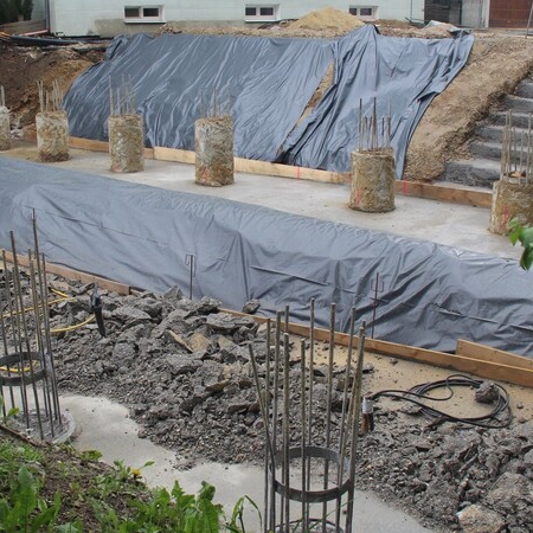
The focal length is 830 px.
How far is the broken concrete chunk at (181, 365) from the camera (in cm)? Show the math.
Edge pixels: (166, 365), (201, 363)
Actual size ≈ 33.6 cm
Size in the image = sqrt((201 - 166)^2 + (365 - 363)^2) = 35 px
Depth = focal length * actual size / size in the image = 830 * 33.6 / 35 = 796.8 cm
